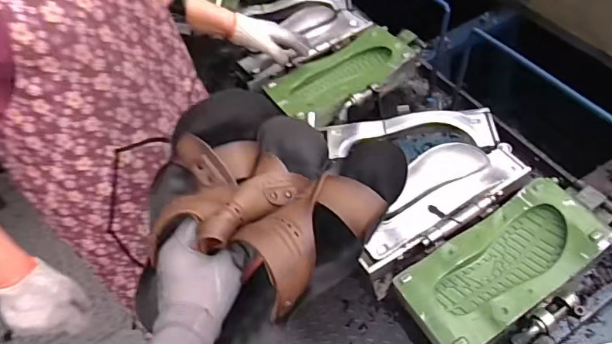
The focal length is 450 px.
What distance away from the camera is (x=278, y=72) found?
3.759 feet

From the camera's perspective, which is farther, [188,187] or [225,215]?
[188,187]

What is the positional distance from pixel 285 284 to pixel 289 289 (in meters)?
0.010

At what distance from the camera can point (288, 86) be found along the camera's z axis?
108.7cm

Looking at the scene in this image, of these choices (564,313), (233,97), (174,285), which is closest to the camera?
(174,285)

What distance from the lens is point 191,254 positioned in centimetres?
43.3

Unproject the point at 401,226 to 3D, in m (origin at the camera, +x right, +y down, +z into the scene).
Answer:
(0.176, 0.099, 0.785)

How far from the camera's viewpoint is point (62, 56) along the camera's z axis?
0.629 m

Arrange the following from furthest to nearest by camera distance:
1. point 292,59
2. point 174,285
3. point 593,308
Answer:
point 292,59 > point 593,308 > point 174,285

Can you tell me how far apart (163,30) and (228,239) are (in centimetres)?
46.7

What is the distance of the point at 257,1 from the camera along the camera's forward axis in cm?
140.7

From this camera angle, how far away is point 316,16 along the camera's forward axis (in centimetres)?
125.9

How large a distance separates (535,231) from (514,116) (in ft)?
4.260

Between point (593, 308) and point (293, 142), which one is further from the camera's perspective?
point (593, 308)

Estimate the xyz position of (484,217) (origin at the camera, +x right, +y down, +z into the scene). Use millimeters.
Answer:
(324, 82, 763)

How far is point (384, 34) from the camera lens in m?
1.127

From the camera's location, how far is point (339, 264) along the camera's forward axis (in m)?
0.443

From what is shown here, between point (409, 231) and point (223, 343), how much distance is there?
431 mm

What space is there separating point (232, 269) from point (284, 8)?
1051mm

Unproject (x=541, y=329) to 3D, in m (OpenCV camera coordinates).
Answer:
(0.350, 0.234, 0.602)

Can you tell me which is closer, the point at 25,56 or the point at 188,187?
the point at 188,187

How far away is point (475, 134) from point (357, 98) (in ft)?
0.881

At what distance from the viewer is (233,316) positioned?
0.442m
